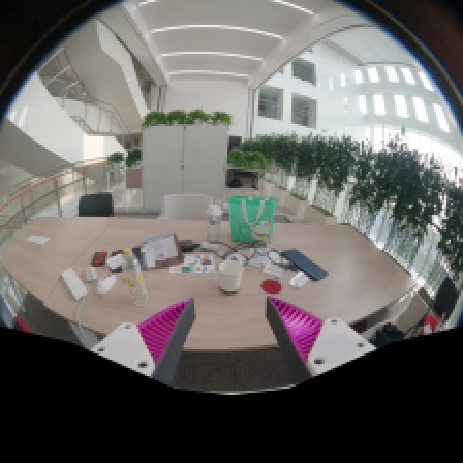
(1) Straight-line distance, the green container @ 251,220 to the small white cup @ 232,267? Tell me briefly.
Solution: The 3D distance between the green container @ 251,220 and the small white cup @ 232,267 comes to 0.378 m.
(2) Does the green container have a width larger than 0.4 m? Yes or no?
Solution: No
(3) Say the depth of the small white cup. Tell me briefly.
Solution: The camera sees the small white cup at a depth of 0.698 m.
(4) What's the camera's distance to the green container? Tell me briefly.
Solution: From where the picture was taken, the green container is about 0.999 m away.
